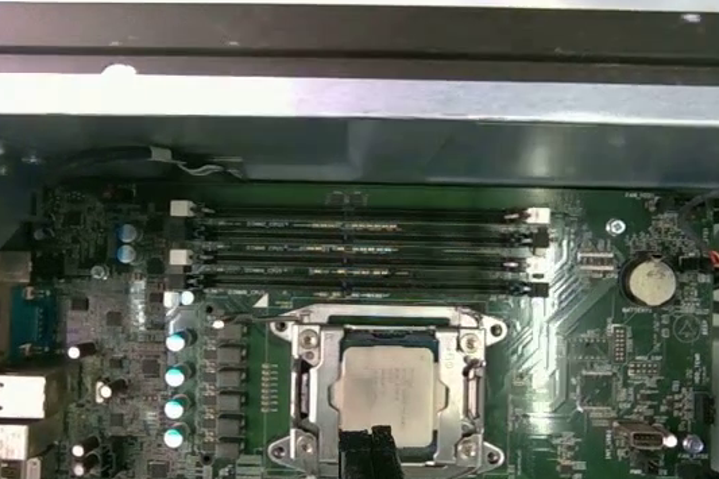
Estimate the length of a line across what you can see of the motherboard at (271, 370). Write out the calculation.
True size ≈ 29.6 cm
Edge pixels: (12, 371), (710, 369)
Size in the image = √((710 − 12)² + (371 − 369)²) = 698 px
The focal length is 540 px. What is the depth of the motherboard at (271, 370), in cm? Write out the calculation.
Depth = focal length × true size ÷ size in the image = 540 × 29.6 ÷ 698 = 22.9 cm
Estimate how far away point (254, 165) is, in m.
0.216
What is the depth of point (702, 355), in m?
0.234
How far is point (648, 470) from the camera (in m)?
0.228
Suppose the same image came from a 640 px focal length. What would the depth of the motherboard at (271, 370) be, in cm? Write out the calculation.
Depth = focal length × true size ÷ size in the image = 640 × 29.6 ÷ 698 = 27.1 cm
